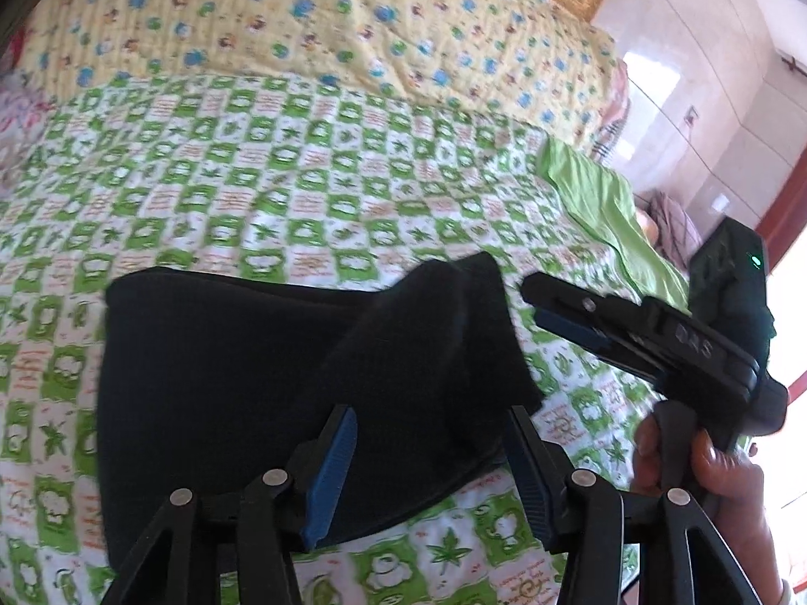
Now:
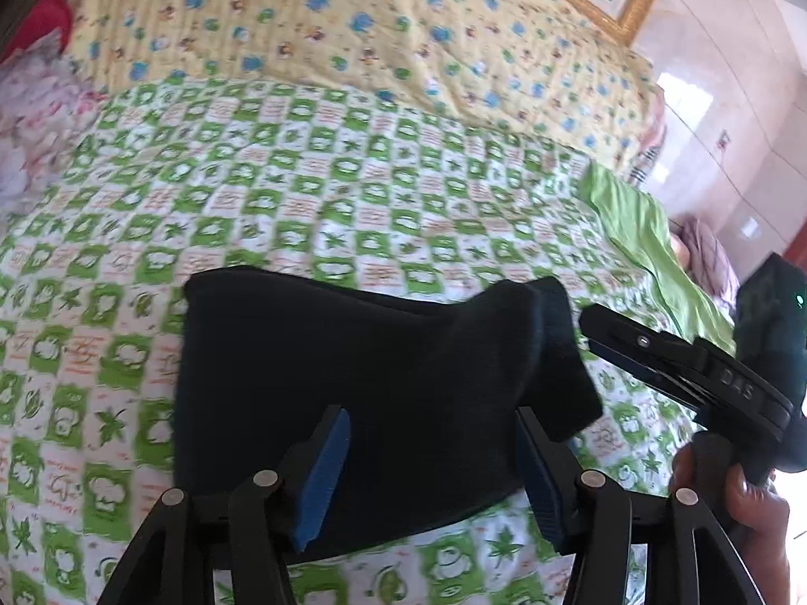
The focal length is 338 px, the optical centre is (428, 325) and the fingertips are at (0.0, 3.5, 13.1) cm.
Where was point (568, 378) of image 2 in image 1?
[502, 360]
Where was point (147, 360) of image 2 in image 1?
[83, 370]
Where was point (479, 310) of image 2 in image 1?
[400, 295]
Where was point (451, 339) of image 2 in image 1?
[367, 328]
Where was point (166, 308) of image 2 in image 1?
[101, 316]
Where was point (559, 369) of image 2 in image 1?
[489, 352]
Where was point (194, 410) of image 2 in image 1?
[116, 418]
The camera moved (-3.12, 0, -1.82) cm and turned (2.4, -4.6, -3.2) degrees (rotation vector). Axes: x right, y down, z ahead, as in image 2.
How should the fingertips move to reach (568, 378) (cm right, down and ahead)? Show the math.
Same point in image 1: (502, 360)
Lens distortion: too large to triangulate
Depth by eye ~ 17.5 cm
Right of the camera ~ 7.8 cm
Down from the camera ~ 3.0 cm
Offset = (right, down, depth) - fingertips = (7.8, 3.0, 17.5) - (0.0, 3.5, 13.1) = (7.8, -0.5, 4.4) cm
Between the fingers? no
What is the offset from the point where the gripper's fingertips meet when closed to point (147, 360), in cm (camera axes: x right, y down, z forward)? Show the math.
Same point in image 1: (83, 370)
Lens distortion: too large to triangulate
Depth by eye ~ 16.7 cm
Right of the camera ~ -18.9 cm
Down from the camera ~ 2.4 cm
Offset = (right, down, depth) - fingertips = (-18.9, 2.4, 16.7) - (0.0, 3.5, 13.1) = (-18.9, -1.1, 3.6) cm
Between the fingers? no
